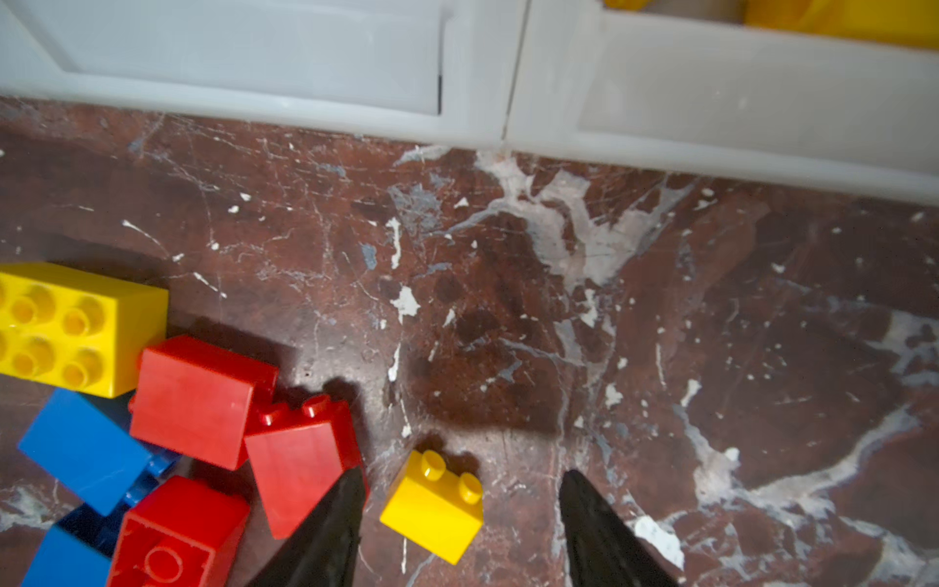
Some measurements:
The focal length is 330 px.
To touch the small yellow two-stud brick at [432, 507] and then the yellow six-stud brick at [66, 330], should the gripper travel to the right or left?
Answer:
left
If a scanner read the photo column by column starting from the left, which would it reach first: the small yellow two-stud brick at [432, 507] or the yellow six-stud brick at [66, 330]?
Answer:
the yellow six-stud brick
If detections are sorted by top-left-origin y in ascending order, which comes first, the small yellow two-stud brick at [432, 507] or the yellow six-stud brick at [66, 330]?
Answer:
the yellow six-stud brick
